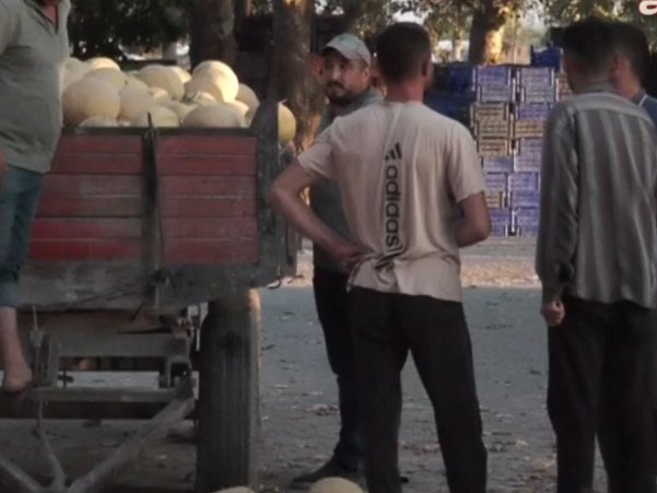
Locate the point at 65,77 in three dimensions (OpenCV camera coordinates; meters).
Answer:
(-1.02, -0.66, 8.15)

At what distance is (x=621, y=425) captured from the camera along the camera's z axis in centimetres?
710

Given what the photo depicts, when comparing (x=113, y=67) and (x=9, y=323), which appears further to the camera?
(x=113, y=67)

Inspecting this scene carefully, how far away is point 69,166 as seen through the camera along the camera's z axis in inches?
299

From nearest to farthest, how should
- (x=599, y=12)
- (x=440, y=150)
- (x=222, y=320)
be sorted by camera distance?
(x=440, y=150)
(x=222, y=320)
(x=599, y=12)

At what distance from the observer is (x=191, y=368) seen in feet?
26.7

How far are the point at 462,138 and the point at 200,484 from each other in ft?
6.82

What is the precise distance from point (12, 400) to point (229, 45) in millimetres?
19404

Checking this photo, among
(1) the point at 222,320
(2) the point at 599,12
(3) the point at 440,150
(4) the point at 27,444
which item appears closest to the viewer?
(3) the point at 440,150

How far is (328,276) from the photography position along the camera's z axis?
8.58 metres

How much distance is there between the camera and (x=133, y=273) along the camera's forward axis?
764 cm

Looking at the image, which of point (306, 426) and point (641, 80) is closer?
point (641, 80)

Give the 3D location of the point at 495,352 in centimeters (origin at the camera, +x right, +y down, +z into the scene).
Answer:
(106, 67, 1348)

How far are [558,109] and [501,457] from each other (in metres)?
3.11

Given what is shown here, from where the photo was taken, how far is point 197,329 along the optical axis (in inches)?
341

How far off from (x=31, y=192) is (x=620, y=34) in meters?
2.10

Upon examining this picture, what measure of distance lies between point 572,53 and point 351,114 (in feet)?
2.51

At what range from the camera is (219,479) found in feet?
26.6

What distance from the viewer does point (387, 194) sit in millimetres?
6767

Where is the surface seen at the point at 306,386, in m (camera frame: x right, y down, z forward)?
(-0.12, 0.80, 12.04)

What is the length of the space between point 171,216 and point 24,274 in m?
0.57

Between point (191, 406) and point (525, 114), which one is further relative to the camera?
point (525, 114)

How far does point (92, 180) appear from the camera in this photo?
7.61 metres
